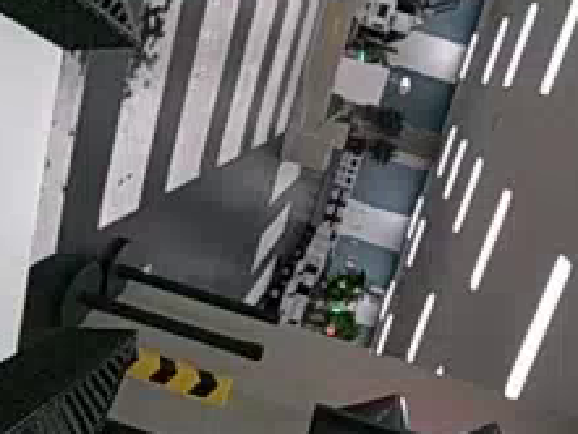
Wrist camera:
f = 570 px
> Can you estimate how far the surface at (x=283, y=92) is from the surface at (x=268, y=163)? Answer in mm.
approx 846 mm
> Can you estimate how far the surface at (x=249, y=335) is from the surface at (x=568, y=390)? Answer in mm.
approx 2022 mm
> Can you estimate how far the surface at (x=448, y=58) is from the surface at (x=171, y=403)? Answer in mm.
approx 13581 mm
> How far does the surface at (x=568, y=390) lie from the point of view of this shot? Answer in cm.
Around 344.8 cm.
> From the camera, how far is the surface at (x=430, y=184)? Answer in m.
13.833 m or so.
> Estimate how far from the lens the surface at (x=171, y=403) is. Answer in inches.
105.5 in.
